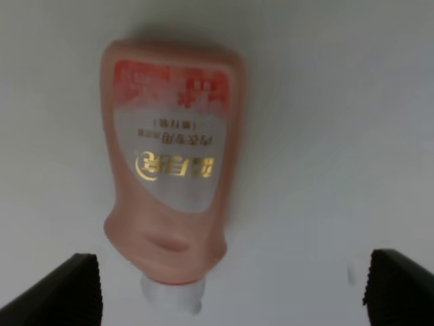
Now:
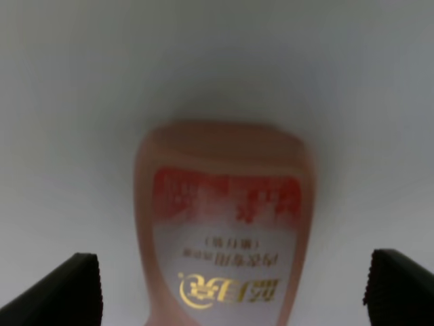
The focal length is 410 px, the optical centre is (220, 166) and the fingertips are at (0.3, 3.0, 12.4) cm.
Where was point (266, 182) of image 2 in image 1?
[200, 73]
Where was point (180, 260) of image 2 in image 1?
[135, 139]
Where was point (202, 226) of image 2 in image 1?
[151, 109]
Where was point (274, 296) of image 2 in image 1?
[211, 173]
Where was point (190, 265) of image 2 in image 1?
[143, 143]
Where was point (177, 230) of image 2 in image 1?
[132, 113]
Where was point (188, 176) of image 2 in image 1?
[138, 66]
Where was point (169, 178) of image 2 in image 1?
[124, 70]
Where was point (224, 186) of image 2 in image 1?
[167, 75]
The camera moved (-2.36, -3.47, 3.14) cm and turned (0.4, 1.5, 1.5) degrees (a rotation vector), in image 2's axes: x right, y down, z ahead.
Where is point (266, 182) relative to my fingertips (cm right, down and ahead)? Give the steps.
Same point in image 1: (200, 73)
Lens distortion: small
With the camera's turn undone = (200, 73) rotated by (-0.4, -1.5, -1.5) degrees = (187, 77)
Parallax in y = 77 - 182 = -105 px
Pixels from centre = 77 - 166 = -89 px
Depth = (focal length * move down - pixels from centre * move ahead) / parallax = (410 * (-3.47) - (-89) * 3.14) / (-105) = (-1422.7 - (-279.46)) / (-105) = -1143.24 / (-105) = 10.9 cm
Right of the camera = (x - centre x) * depth / focal length = (266 - 220) * 10.9 / 410 = 1.2 cm
Down from the camera = (y - centre y) * depth / focal length = (182 - 166) * 10.9 / 410 = 0.4 cm
Offset = (right, down, depth) - fingertips = (1.2, 0.4, 10.9) - (0.3, 3.0, 12.4) = (0.9, -2.6, -1.5) cm
Between the fingers? no
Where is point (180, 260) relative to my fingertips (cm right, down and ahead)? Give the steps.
Same point in image 1: (135, 139)
Lens distortion: small
With the camera's turn undone = (135, 139) rotated by (-0.4, -1.5, -1.5) degrees = (123, 144)
Parallax in y = 144 - 260 = -116 px
Pixels from centre = 144 - 166 = -22 px
Depth = (focal length * move down - pixels from centre * move ahead) / parallax = (410 * (-3.47) - (-22) * 3.14) / (-116) = (-1422.7 - (-69.08)) / (-116) = -1353.62 / (-116) = 11.7 cm
Right of the camera = (x - centre x) * depth / focal length = (180 - 220) * 11.7 / 410 = -1.1 cm
Down from the camera = (y - centre y) * depth / focal length = (260 - 166) * 11.7 / 410 = 2.7 cm
Offset = (right, down, depth) - fingertips = (-1.1, 2.7, 11.7) - (0.3, 3.0, 12.4) = (-1.4, -0.3, -0.7) cm
Between the fingers? yes
